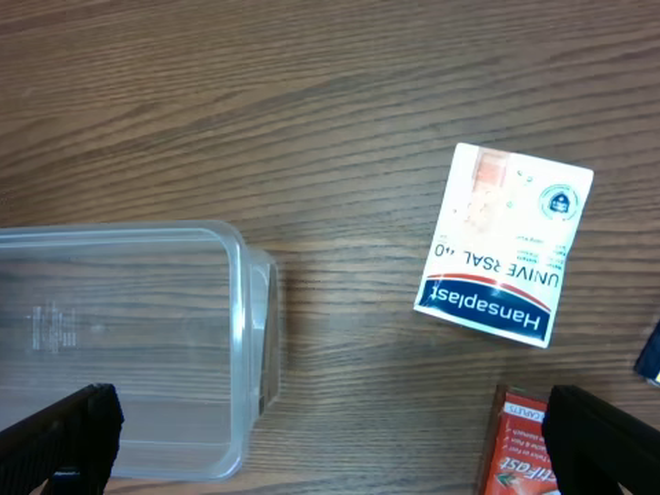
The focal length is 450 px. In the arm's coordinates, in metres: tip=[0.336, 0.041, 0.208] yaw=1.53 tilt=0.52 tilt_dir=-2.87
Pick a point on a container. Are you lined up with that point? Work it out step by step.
Container: pixel (132, 304)
Going straight down, the gripper lands at: (382, 315)
Error right in the picture ≈ -0.195 m
Error up in the picture ≈ 0.005 m
Picture right, in the arm's axes = (cos(yaw), sin(yaw)) = (cos(1.53), sin(1.53)) = (0.041, 0.999)
Picture up, in the arm's axes = (-sin(yaw), cos(yaw)) = (-0.999, 0.041)
Move = error right · picture right + error up · picture up = -0.195 · (0.041, 0.999) + 0.005 · (-0.999, 0.041) = (-0.013, -0.195) m
Goal = tip + move = (0.336, 0.041) + (-0.013, -0.195) = (0.323, -0.154) m
Distance to move = √((-0.013)² + (-0.195)²) = 0.195 m
Lined up (within 0.02 m)? 0.195 ≥ 0.02, so no
